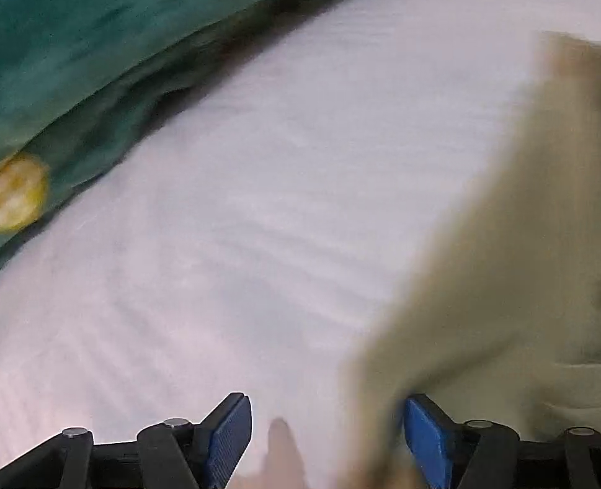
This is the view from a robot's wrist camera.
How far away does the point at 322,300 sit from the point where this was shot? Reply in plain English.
Close to 22.9 cm.
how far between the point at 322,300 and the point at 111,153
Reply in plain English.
roughly 34.8 cm
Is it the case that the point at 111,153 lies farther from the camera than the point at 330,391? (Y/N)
Y
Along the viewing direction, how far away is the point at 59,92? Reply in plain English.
I'd say 39.8 cm.
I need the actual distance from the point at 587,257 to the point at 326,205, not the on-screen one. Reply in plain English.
I'd say 15.4 cm.
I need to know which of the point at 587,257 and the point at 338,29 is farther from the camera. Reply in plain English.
Farther: the point at 338,29
